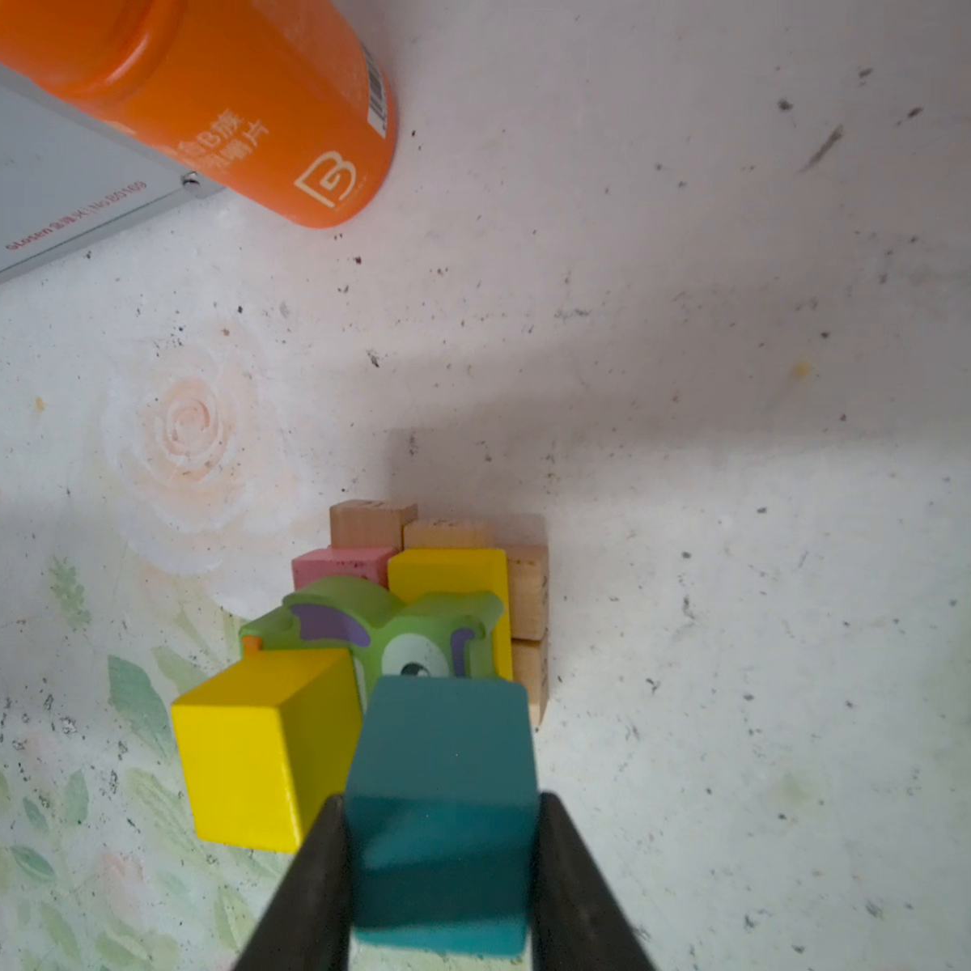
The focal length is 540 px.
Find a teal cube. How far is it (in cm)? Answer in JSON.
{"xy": [443, 777], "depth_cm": 8.5}
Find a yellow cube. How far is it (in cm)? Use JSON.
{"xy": [265, 722], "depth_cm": 10.8}
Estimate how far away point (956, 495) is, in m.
0.137
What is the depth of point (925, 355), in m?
0.135
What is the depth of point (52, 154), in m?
0.161
